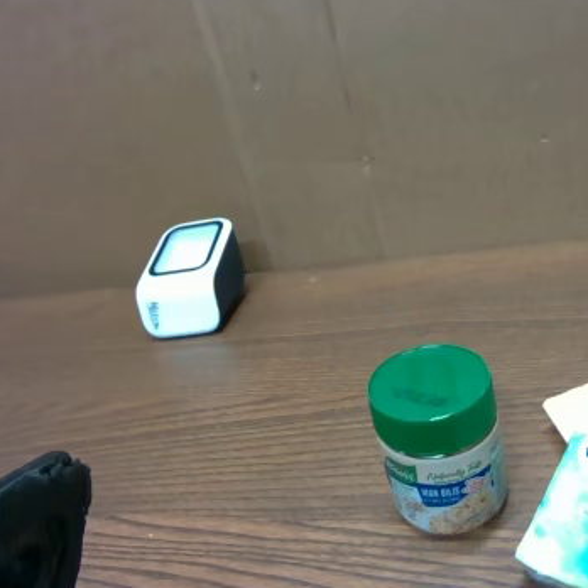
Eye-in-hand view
[INFO] true width of the green-lidded jar seen at [430, 387]: 0.060 m
[INFO] max dimension of the green-lidded jar seen at [430, 387]: 0.099 m
